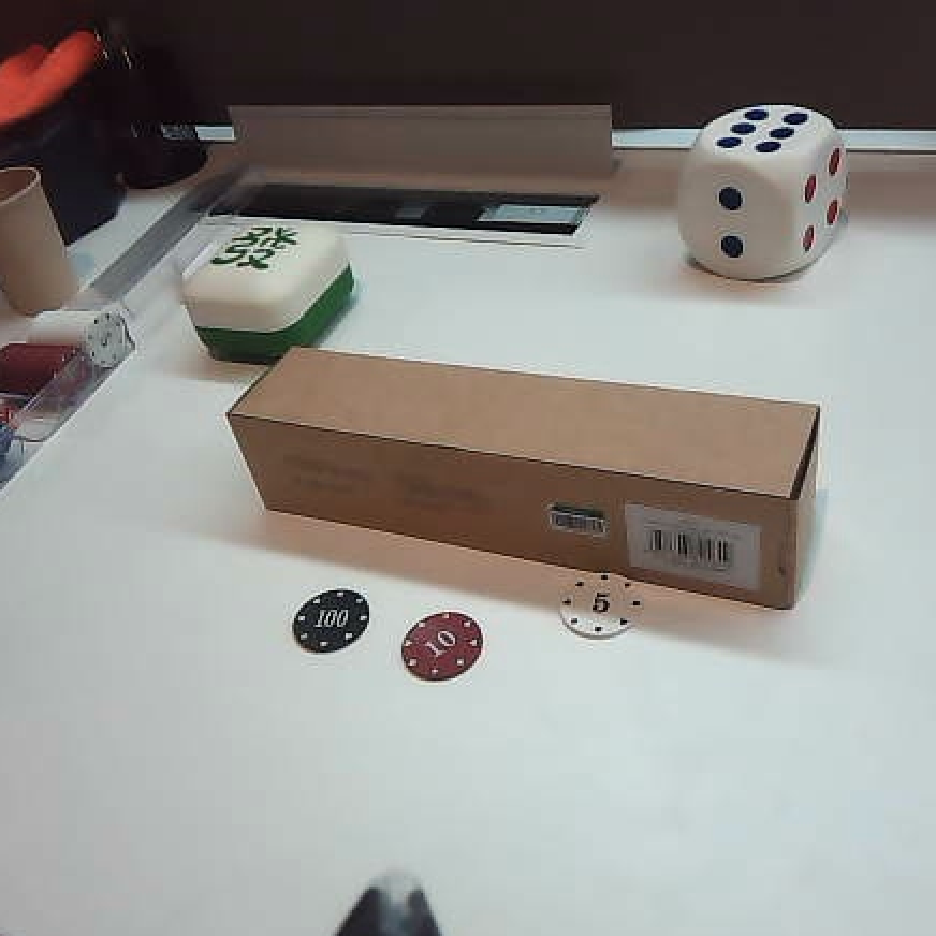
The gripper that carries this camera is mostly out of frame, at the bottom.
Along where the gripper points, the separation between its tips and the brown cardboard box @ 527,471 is 33.0 cm.
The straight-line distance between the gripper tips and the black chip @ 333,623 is 39.0 cm.
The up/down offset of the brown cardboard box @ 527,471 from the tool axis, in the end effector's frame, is 13.6 cm down.
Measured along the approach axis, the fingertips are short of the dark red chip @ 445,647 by 29.3 cm.
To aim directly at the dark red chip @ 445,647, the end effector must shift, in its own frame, down.
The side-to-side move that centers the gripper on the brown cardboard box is 2.1 cm right.
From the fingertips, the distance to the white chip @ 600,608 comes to 36.5 cm.
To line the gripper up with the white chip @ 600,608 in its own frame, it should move 5.6 cm right and 19.5 cm down.
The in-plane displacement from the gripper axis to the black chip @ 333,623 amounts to 7.2 cm left and 21.6 cm down.
